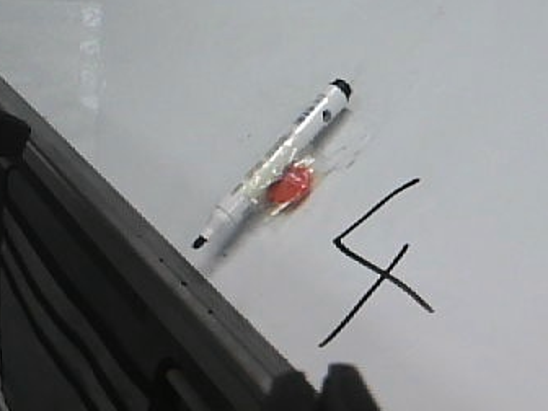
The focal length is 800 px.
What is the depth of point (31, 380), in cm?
81.4
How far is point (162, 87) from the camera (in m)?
0.593
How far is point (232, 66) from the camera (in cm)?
56.3
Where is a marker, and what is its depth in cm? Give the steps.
Pixel: (229, 212)
Edges: (196, 248), (347, 85)
Apparent size = sqrt((347 - 196)**2 + (248 - 85)**2) = 222 px
Physical size ~ 12.9 cm
Distance from the camera = focal length * physical size / apparent size = 800 * 12.9 / 222 = 46.5 cm
